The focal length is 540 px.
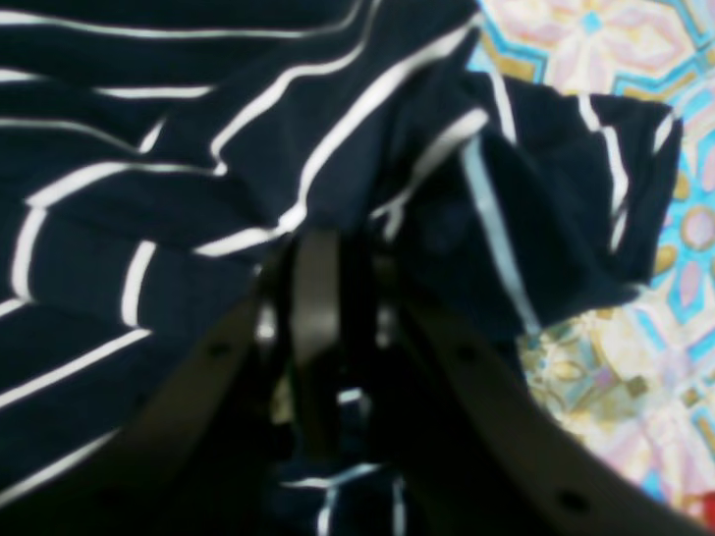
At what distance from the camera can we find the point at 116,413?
0.156 meters

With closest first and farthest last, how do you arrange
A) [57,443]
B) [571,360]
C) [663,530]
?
[663,530] < [57,443] < [571,360]

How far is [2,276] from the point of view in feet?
0.494

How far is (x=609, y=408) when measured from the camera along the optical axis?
21.2 cm

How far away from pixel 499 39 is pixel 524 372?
126 millimetres

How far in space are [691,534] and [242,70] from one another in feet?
0.532

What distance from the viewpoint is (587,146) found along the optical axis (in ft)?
0.589

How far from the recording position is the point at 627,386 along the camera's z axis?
21.3cm

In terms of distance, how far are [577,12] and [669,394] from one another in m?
0.153

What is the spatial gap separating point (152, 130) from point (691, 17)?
0.210 meters

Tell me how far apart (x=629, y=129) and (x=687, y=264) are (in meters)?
0.069

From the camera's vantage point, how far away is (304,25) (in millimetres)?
175

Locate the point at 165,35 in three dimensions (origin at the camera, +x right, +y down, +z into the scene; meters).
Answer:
(-0.060, -0.072, 0.170)

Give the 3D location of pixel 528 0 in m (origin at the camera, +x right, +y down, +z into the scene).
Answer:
(0.064, -0.100, 0.210)

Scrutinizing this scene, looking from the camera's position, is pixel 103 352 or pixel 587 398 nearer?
pixel 103 352

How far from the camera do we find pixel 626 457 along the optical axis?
21.2 centimetres

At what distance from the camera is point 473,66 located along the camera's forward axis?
205 millimetres

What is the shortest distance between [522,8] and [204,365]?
0.191m

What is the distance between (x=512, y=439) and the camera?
0.064m

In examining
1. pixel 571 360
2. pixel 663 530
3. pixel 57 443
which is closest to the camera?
pixel 663 530

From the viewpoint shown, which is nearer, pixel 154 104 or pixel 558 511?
pixel 558 511

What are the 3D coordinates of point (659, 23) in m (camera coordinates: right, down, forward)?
(0.117, -0.095, 0.219)

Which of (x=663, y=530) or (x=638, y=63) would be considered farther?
(x=638, y=63)
